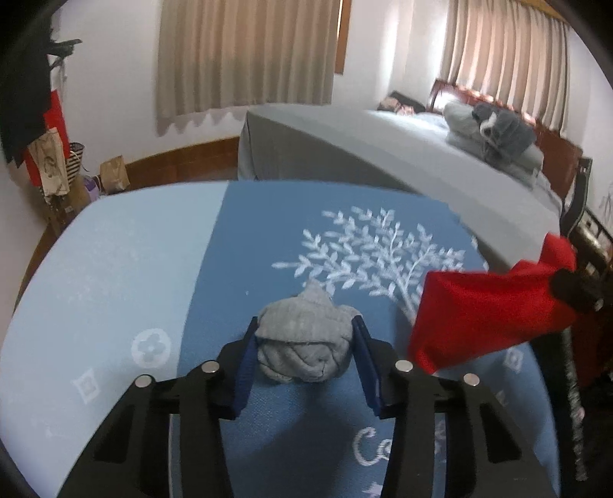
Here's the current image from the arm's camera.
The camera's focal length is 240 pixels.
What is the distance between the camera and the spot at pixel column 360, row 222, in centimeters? Approximately 25.5 centimeters.
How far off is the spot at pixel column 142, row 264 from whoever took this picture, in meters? Approximately 0.182 meters.
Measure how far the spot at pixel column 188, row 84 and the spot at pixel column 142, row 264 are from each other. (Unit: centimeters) Approximately 174.9 centimeters.
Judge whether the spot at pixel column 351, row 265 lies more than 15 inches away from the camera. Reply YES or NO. NO.
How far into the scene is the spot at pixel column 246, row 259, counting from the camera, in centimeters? Approximately 19.8 centimeters.
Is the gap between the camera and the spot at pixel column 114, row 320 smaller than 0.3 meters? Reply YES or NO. YES.
